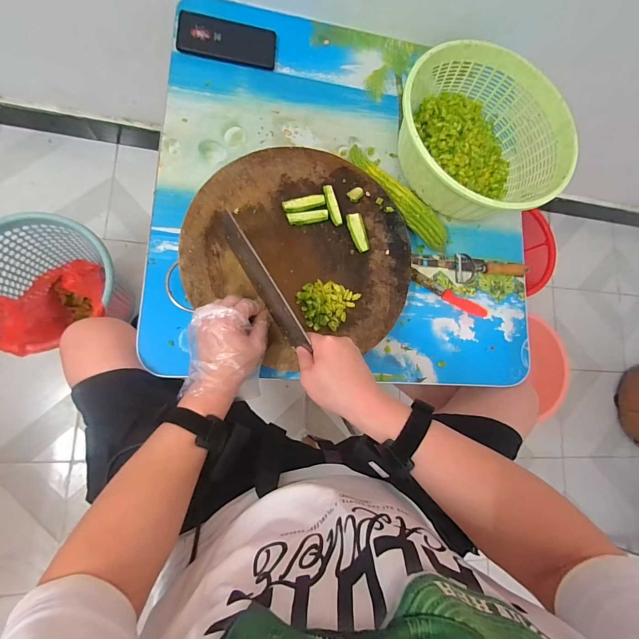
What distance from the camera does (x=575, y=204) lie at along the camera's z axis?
3.876 feet

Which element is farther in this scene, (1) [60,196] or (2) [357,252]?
(1) [60,196]

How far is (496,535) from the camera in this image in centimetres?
29.5

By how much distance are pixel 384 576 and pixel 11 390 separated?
1.047 metres

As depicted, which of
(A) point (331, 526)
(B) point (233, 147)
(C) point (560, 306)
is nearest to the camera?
(A) point (331, 526)

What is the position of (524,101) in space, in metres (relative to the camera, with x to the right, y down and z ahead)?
(0.356, -0.379, 0.586)

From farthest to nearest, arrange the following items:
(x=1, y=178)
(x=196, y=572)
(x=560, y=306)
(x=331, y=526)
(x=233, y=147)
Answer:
(x=560, y=306) > (x=1, y=178) > (x=233, y=147) > (x=196, y=572) > (x=331, y=526)

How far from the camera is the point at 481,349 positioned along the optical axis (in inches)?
23.65

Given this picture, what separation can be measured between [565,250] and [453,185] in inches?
40.01

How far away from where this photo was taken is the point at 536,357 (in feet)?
3.484

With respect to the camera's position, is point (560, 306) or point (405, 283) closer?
point (405, 283)

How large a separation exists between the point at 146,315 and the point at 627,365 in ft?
4.846

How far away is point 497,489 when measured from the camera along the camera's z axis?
29.6cm

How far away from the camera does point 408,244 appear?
0.541 metres

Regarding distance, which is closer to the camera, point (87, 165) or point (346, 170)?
point (346, 170)

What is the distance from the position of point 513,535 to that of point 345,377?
0.197 m

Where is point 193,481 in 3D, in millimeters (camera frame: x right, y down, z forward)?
(-136, 175, 363)

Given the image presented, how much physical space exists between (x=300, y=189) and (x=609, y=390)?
125.8 centimetres

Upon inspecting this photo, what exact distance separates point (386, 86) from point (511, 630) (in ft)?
2.468

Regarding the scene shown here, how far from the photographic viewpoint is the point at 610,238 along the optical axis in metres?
1.251

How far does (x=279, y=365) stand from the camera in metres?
0.480

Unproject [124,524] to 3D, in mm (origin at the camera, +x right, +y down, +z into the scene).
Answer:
(-170, 178, 295)

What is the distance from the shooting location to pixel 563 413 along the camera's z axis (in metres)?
1.086
